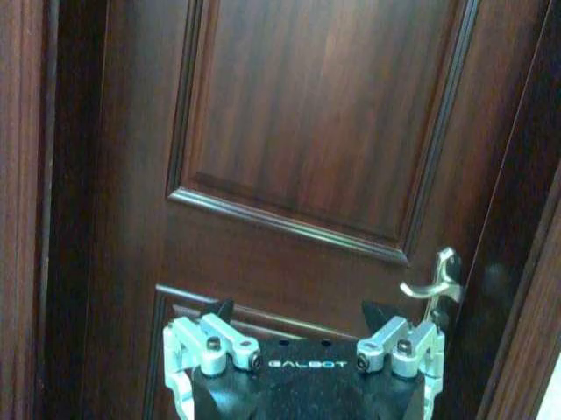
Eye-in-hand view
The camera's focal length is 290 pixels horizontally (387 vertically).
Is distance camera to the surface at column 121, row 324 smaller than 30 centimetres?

No.

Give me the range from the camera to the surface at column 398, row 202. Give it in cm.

54.2

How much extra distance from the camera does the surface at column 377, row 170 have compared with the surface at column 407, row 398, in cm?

40.9

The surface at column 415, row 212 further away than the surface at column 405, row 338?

Yes.

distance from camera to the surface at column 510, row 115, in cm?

51.5

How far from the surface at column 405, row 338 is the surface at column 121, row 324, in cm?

57.4

